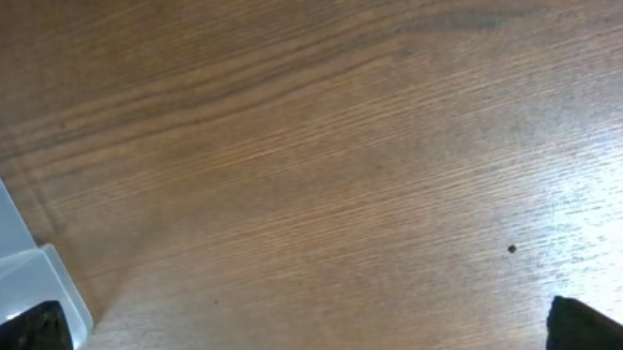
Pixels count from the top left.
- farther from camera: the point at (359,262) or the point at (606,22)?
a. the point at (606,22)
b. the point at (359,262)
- b
